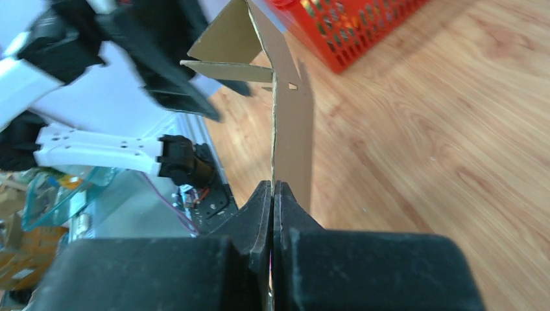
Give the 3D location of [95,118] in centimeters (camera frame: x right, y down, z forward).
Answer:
(-49.5, -10.0, 77.1)

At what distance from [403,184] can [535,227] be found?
0.524ft

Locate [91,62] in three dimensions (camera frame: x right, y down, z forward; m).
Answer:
(-0.207, -0.105, 0.316)

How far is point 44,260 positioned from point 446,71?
9.631 feet

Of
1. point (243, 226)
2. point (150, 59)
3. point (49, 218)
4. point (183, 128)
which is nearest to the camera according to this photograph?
point (243, 226)

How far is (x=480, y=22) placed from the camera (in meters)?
0.482

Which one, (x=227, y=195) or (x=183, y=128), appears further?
(x=183, y=128)

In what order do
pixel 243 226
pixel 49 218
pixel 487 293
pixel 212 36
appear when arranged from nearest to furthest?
pixel 243 226, pixel 212 36, pixel 487 293, pixel 49 218

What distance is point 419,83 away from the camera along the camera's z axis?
0.495m

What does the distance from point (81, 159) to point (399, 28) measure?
66.2 centimetres

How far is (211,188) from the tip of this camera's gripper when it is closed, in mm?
511

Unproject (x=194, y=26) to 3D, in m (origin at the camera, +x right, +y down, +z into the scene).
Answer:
(-0.074, -0.121, 0.263)

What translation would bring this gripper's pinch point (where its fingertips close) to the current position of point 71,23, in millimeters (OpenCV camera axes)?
(-206, -157, 142)

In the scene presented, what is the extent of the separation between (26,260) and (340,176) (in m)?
2.729

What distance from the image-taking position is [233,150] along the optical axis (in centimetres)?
66.7

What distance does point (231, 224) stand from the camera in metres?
0.087

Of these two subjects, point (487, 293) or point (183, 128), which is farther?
point (183, 128)

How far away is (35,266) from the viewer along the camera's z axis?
7.304 feet

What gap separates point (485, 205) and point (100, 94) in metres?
0.861

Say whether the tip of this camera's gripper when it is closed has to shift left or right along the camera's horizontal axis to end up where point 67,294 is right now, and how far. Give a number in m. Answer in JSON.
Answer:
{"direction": "left", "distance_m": 0.016}

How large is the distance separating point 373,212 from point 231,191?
308 millimetres

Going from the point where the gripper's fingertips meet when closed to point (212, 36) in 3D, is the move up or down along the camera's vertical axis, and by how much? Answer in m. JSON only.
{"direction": "up", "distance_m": 0.098}

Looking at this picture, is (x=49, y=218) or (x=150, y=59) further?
(x=49, y=218)

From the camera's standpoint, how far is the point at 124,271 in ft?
0.103

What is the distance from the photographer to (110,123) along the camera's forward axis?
0.804 metres

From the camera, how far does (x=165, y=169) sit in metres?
0.543

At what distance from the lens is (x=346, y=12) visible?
476 millimetres
